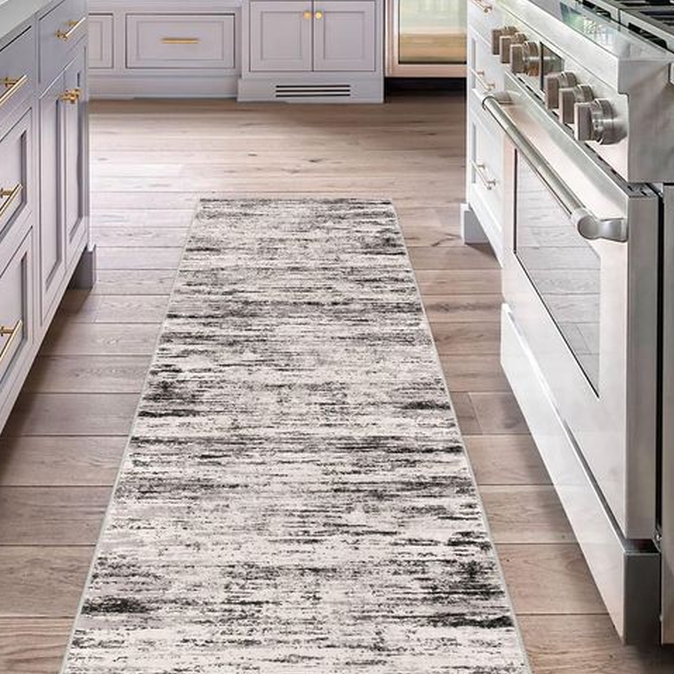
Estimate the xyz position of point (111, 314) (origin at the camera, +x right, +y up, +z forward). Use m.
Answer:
(-0.59, 0.06, 3.58)

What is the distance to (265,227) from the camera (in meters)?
4.53

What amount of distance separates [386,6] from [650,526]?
17.9 ft

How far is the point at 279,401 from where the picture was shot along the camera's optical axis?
2.96 metres

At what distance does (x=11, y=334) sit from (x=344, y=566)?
81 cm

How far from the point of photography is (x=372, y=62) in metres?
7.04

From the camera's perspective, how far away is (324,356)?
3262mm

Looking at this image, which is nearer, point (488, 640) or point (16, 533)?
point (488, 640)

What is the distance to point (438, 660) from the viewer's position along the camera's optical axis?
1907mm

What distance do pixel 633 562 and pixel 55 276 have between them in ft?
5.62

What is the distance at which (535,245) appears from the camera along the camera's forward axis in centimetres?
254

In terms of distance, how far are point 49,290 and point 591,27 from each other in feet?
4.79

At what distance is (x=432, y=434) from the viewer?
2774mm

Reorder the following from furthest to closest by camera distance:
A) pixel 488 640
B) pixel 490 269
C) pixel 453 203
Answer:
pixel 453 203 → pixel 490 269 → pixel 488 640

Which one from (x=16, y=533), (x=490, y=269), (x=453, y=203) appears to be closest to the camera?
(x=16, y=533)

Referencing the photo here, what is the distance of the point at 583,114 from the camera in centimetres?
192

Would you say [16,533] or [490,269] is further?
[490,269]

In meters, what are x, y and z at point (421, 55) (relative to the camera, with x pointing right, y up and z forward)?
(0.43, 1.43, 7.01)

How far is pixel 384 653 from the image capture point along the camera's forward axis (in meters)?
1.93

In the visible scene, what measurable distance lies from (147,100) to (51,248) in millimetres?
4214

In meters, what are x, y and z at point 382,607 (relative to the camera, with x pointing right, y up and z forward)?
(0.07, -0.41, 2.06)

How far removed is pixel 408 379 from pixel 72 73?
3.78 feet

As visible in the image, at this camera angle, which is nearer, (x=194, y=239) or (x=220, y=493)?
(x=220, y=493)
